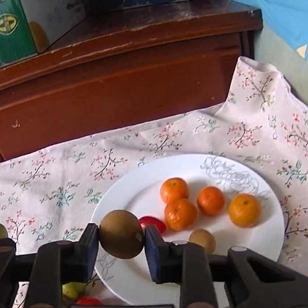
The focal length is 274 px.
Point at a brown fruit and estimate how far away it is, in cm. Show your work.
Location: (122, 234)
Edges: (121, 209), (121, 259)
Span in pixels = 259 − 209 = 50 px
True span ≈ 2.6 cm
Distance from the camera = focal length × true span / span in pixels = 274 × 2.6 / 50 = 14.2 cm
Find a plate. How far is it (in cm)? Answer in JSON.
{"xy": [276, 239], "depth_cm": 22.2}
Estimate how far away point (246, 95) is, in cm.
34.4
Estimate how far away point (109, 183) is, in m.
0.36
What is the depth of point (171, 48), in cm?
34.9
